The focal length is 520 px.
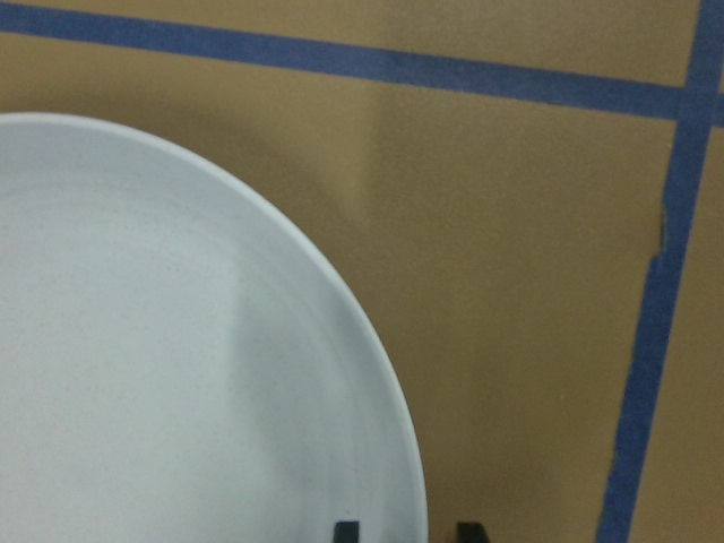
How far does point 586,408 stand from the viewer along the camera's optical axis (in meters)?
0.162

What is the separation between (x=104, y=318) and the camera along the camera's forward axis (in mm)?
168

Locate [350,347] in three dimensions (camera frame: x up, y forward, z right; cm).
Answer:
(-2.2, 14.7, -0.4)

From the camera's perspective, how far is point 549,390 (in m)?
0.163

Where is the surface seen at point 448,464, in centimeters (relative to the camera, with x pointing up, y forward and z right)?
(-6.2, 16.7, 2.7)

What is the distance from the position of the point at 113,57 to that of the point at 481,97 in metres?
0.120

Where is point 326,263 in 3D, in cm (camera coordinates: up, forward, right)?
(0.2, 14.5, -1.0)

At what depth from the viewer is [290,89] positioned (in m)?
0.167

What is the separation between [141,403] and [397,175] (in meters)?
0.110

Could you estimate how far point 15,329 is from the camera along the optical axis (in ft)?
0.557

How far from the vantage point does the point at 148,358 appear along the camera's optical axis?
6.58 inches

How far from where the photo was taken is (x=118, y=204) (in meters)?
0.160

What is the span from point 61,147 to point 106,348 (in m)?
0.064

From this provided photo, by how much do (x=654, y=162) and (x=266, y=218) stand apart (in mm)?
116

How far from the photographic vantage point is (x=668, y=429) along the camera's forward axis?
0.525 ft

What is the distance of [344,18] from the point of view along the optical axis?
0.164 metres

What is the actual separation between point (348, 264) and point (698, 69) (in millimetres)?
120
